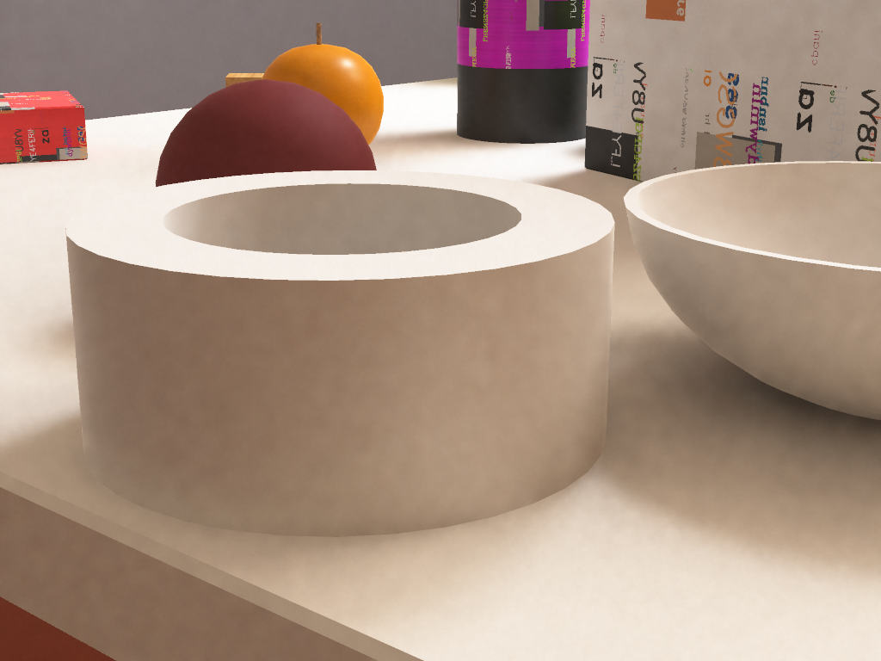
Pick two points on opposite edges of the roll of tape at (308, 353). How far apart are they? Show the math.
Physical span ≈ 10.7 cm
Edge pixels: (76, 353), (608, 353)
Span in pixels = 608 - 76 = 532 px
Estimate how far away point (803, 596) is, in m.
0.21
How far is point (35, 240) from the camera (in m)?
0.47
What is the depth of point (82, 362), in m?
0.26
